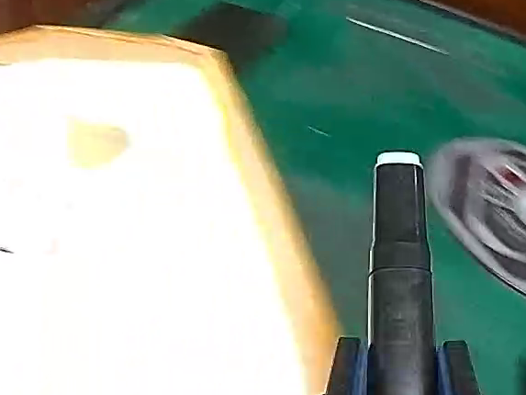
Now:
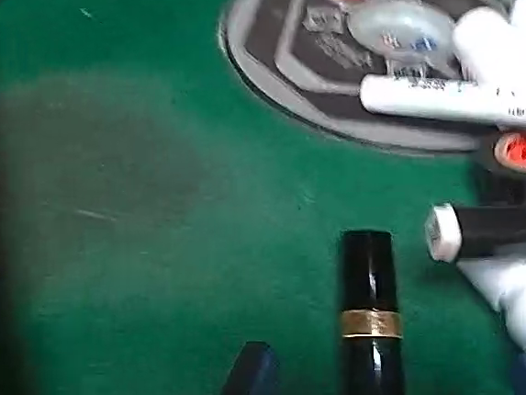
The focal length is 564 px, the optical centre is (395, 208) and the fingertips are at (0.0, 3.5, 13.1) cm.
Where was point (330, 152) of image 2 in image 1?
[509, 298]
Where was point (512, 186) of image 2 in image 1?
out of view
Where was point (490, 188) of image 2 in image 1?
out of view
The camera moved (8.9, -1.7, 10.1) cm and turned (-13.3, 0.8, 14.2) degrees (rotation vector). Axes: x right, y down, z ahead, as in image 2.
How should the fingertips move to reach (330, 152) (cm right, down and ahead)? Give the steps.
In image 1: (509, 298)
Lens distortion: small
Without the rotation = (509, 298) rotated by (13.3, -0.8, -14.2) degrees = (503, 138)
Shift in x = 503 - 330 = 173 px
Pixels from centre = 503 - 395 = 108 px
Depth = (focal length * move right - pixels from centre * move ahead) / shift = (564 * 8.9 - 108 * 10.1) / 173 = (5019.6 - 1090.8) / 173 = 3928.8 / 173 = 22.7 cm
Right of the camera = (x - centre x) * depth / focal length = (330 - 395) * 22.7 / 564 = -2.6 cm
Down from the camera = (y - centre y) * depth / focal length = (152 - 208) * 22.7 / 564 = -2.3 cm
From the fingertips = (right, down, depth) - fingertips = (-2.6, -2.3, 22.7) - (0.0, 3.5, 13.1) = (-2.6, -5.8, 9.6) cm
Is that point where the fingertips would close? no
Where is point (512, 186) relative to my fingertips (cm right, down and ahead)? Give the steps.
In image 1: out of view, so can't triangulate
Depth by eye ≈ 19.1 cm
Right of the camera = (x - centre x) * depth / focal length = (512 - 395) * 19.1 / 564 = 4.0 cm
Down from the camera = (y - centre y) * depth / focal length = (186 - 208) * 19.1 / 564 = -0.7 cm
From the fingertips = (right, down, depth) - fingertips = (4.0, -0.7, 19.1) - (0.0, 3.5, 13.1) = (4.0, -4.2, 6.0) cm
Is that point where the fingertips would close? no
